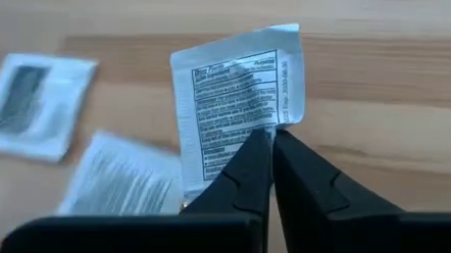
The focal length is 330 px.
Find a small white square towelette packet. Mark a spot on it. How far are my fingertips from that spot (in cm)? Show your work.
Where the fingertips would meet: at (273, 143), depth ≈ 10.9 cm
Small white square towelette packet: at (29, 116), depth ≈ 16.9 cm
Ahead = object depth - fingertip depth = 16.9 - 10.9 = 6.0 cm
Right of the fingertips ≈ -12.0 cm
Down from the fingertips ≈ -0.3 cm
Total distance = √(ahead² + right² + down²) = √(6.0² + (-12.0)² + (-0.3)²) = 13.4 cm
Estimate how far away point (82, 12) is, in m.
0.187
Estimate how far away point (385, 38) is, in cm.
15.9
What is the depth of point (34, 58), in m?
0.181
